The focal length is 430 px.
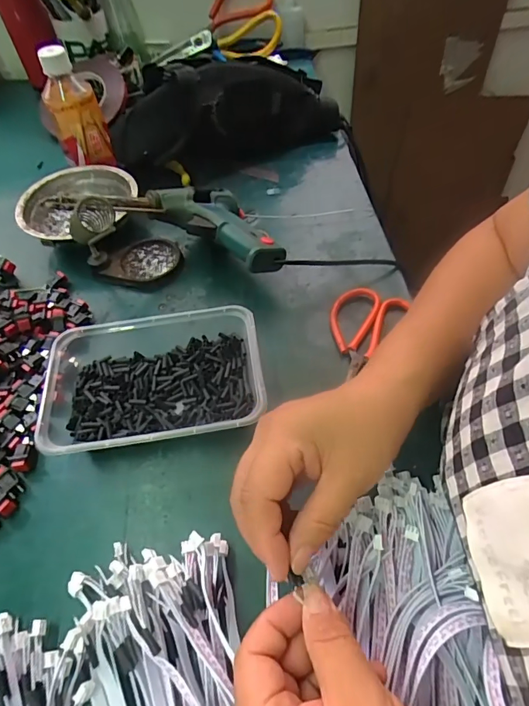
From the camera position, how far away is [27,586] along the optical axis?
278mm

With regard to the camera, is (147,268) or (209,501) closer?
(209,501)

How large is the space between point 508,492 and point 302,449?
0.089 meters

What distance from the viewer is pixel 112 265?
0.441 metres

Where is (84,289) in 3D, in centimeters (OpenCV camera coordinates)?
(-18.5, -6.5, 43.9)

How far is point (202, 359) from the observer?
0.358 m

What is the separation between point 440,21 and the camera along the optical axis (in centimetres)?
64.8

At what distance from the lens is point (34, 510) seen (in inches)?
12.12

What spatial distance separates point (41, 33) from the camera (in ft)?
1.993

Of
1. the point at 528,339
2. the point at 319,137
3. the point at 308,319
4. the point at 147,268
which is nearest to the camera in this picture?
the point at 528,339

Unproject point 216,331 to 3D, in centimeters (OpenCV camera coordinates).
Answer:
(-4.1, -1.8, 36.6)

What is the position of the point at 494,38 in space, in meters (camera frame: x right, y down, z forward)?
(0.363, -0.498, 0.676)

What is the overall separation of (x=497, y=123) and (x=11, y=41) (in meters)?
0.812

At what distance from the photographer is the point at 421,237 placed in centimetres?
93.7

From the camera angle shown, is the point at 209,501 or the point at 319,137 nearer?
the point at 209,501

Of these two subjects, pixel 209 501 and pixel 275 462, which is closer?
pixel 275 462

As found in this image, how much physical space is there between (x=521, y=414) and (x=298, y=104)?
0.447 metres

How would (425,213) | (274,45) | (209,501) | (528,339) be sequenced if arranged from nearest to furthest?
(528,339) < (209,501) < (274,45) < (425,213)

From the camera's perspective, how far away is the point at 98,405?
33.6cm

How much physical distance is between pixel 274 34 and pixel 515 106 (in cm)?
45.6

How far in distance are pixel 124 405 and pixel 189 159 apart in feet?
1.058

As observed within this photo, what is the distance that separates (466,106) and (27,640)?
90.6cm

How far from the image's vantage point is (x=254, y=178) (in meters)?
0.521
